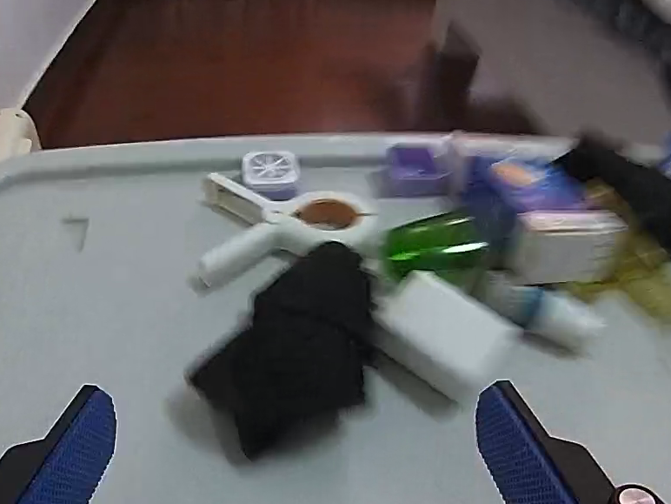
Input: Could a parallel gripper set to 3 centimeters close around the black cloth @ <292, 371>?
A) Yes B) No
Output: B)
